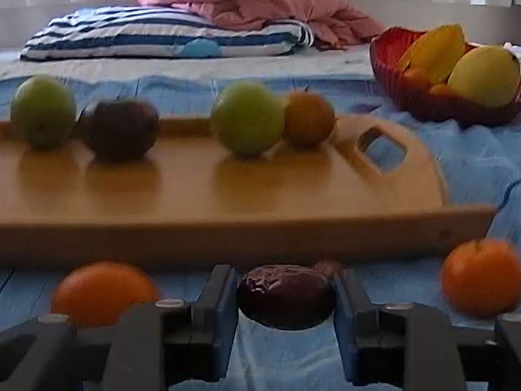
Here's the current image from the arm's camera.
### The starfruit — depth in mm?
About 667 millimeters.

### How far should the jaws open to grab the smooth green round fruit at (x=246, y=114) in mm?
About 57 millimeters.

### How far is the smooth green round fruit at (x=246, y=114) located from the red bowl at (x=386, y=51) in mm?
About 360 millimeters.

